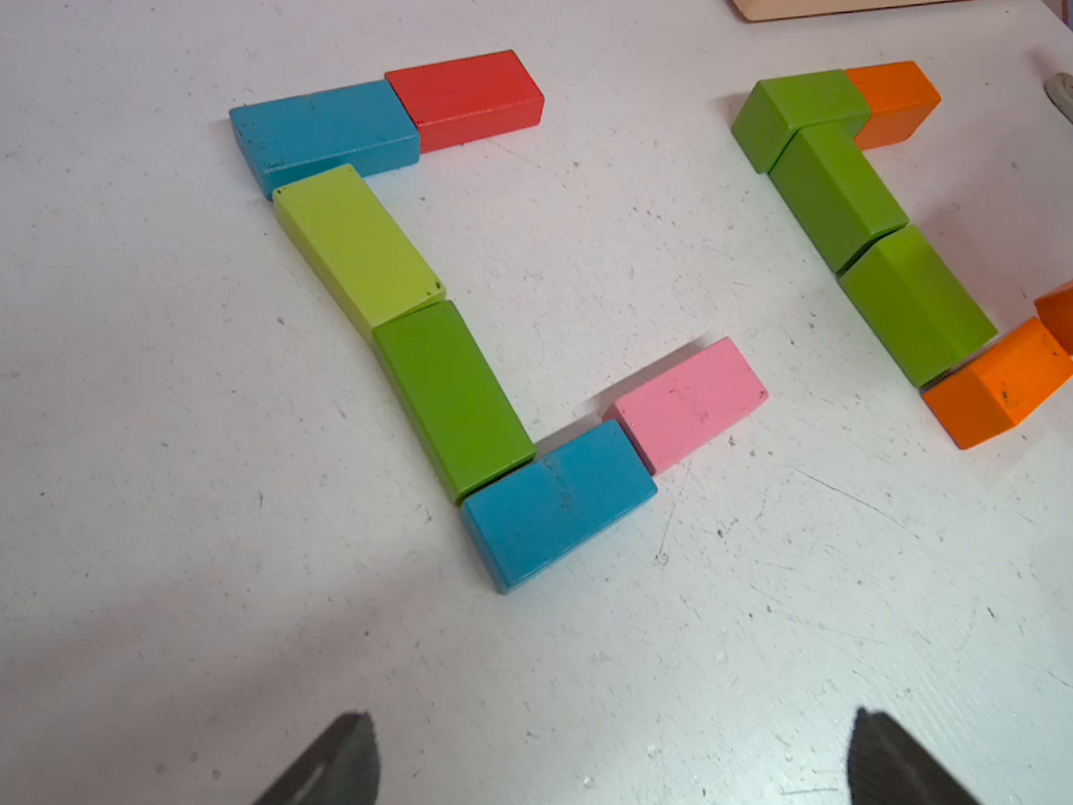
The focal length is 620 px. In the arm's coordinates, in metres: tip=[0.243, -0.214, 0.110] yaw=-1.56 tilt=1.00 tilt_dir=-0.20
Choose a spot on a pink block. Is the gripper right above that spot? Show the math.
Pink block: at (700, 399)
Where the gripper would land: (502, 755)
Gap right in the image ≈ 0.061 m
Gap up in the image ≈ 0.109 m
Image right, in the arm's axes = (cos(yaw), sin(yaw)) = (cos(-1.56), sin(-1.56)) = (0.011, -1.000)
Image up, in the arm's axes = (-sin(yaw), cos(yaw)) = (1.000, 0.011)
Move = gap right × image right + gap up × image up = 0.061 × (0.011, -1.000) + 0.109 × (1.000, 0.011) = (0.110, -0.060) m
Target = tip + move = (0.243, -0.214) + (0.110, -0.060) = (0.353, -0.274) m
Length of the move = √(0.110² + (-0.060)²) = 0.125 m
Lined up (within 0.02 m)? 0.125 ≥ 0.02, so no
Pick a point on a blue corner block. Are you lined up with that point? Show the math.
Blue corner block: at (559, 498)
Where the gripper would land: (502, 755)
Gap right in the image ≈ 0.010 m
Gap up in the image ≈ 0.068 m
Image right, in the arm's axes = (cos(yaw), sin(yaw)) = (cos(-1.56), sin(-1.56)) = (0.011, -1.000)
Image up, in the arm's axes = (-sin(yaw), cos(yaw)) = (1.000, 0.011)
Move = gap right × image right + gap up × image up = 0.010 × (0.011, -1.000) + 0.068 × (1.000, 0.011) = (0.068, -0.009) m
Target = tip + move = (0.243, -0.214) + (0.068, -0.009) = (0.311, -0.223) m
Length of the move = √(0.068² + (-0.009)²) = 0.069 m
Lined up (within 0.02 m)? 0.069 ≥ 0.02, so no
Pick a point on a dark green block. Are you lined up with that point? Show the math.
Dark green block: at (467, 422)
Where the gripper would land: (502, 755)
Gap right in the image ≈ -0.021 m
Gap up in the image ≈ 0.088 m
Image right, in the arm's axes = (cos(yaw), sin(yaw)) = (cos(-1.56), sin(-1.56)) = (0.011, -1.000)
Image up, in the arm's axes = (-sin(yaw), cos(yaw)) = (1.000, 0.011)
Move = gap right × image right + gap up × image up = -0.021 × (0.011, -1.000) + 0.088 × (1.000, 0.011) = (0.088, 0.022) m
Target = tip + move = (0.243, -0.214) + (0.088, 0.022) = (0.331, -0.192) m
Length of the move = √(0.088² + 0.022²) = 0.091 m
Lined up (within 0.02 m)? 0.091 ≥ 0.02, so no
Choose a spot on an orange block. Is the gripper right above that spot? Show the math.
Orange block: at (988, 395)
Where the gripper would land: (502, 755)
Gap right in the image ≈ 0.190 m
Gap up in the image ≈ 0.125 m
Image right, in the arm's axes = (cos(yaw), sin(yaw)) = (cos(-1.56), sin(-1.56)) = (0.011, -1.000)
Image up, in the arm's axes = (-sin(yaw), cos(yaw)) = (1.000, 0.011)
Move = gap right × image right + gap up × image up = 0.190 × (0.011, -1.000) + 0.125 × (1.000, 0.011) = (0.127, -0.189) m
Target = tip + move = (0.243, -0.214) + (0.127, -0.189) = (0.370, -0.403) m
Length of the move = √(0.127² + (-0.189)²) = 0.228 m
Lined up (within 0.02 m)? 0.228 ≥ 0.02, so no
